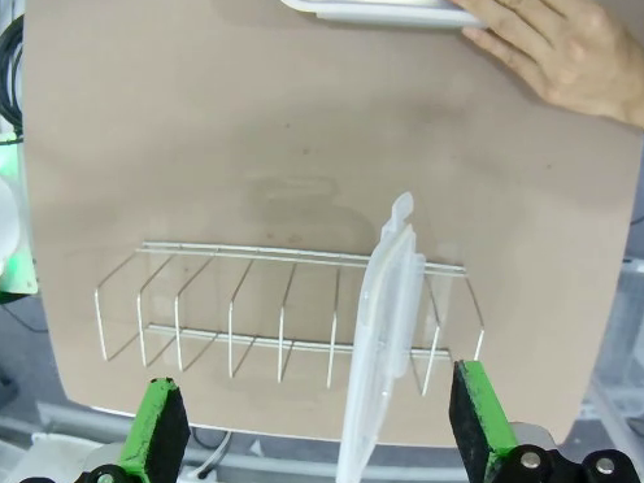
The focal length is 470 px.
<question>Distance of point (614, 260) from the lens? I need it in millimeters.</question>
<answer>383 mm.</answer>
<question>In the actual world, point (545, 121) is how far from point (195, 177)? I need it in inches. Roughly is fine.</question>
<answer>12 in.</answer>
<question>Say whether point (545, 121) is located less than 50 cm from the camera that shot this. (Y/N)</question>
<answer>Y.</answer>
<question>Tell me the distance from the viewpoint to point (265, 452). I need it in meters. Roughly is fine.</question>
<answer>1.57 m.</answer>
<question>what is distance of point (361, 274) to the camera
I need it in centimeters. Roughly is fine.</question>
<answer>42 cm.</answer>
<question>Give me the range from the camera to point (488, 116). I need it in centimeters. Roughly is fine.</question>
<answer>37 cm.</answer>
